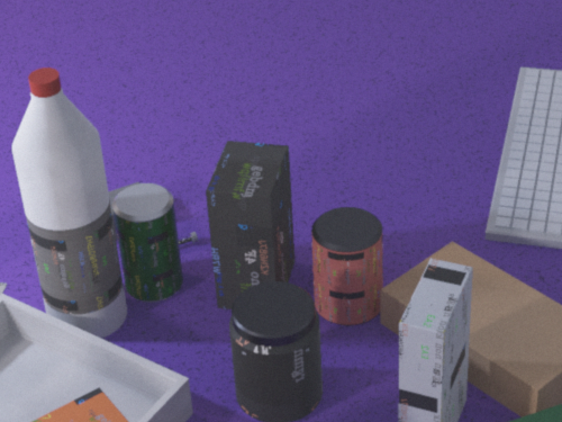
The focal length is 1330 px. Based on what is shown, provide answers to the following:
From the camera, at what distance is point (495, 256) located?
1508 millimetres

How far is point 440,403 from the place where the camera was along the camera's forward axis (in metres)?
1.214

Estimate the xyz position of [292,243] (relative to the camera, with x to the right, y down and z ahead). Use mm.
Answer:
(13, 37, 1492)

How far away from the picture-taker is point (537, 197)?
1.561 metres

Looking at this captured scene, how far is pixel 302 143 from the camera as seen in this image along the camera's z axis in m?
1.701

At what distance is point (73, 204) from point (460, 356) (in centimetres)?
40.5

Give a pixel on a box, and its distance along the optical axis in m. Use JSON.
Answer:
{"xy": [250, 218], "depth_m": 1.370}

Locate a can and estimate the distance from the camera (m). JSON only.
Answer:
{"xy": [148, 242], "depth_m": 1.416}

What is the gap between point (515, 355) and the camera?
4.307ft

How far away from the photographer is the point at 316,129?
5.655 feet

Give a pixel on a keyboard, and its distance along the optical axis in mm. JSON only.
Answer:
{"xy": [556, 161], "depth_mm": 1620}

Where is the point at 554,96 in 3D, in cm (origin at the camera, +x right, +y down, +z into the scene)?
(35.1, -14.8, 172.7)

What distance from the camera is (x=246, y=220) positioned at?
1372 mm

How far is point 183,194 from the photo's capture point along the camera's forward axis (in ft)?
5.343
